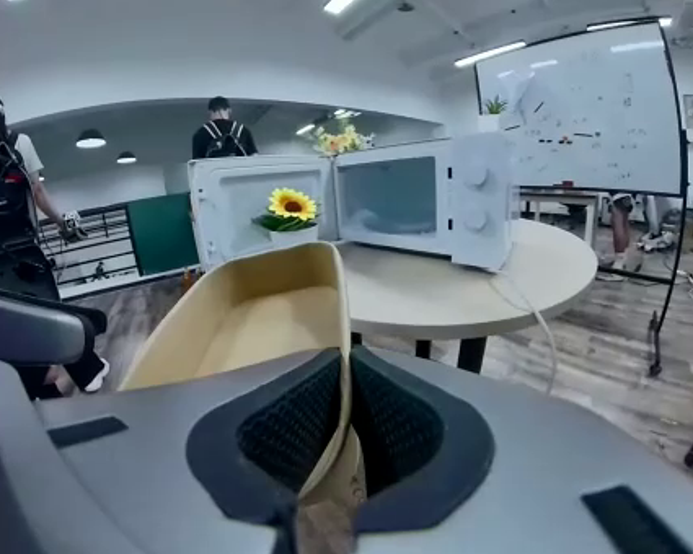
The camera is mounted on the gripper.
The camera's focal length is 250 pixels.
Input: depth check: the spot at pixel <501, 61> vs the spot at pixel <325, 276>, which is farther
Reply in plain English.
Output: Between the spot at pixel <501, 61> and the spot at pixel <325, 276>, the more distant from the lens is the spot at pixel <501, 61>.
Input: How far away from the viewer does the spot at pixel <450, 15> sit? Reply in plain English.
Output: The z-distance from the camera to the spot at pixel <450, 15> is 89.3 in.
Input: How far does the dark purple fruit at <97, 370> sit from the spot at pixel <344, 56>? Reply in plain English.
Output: This photo doesn't show any dark purple fruit.
Input: Locate a food container and estimate the distance from the camera (inches).
Output: <238, 316>, 7.4 in
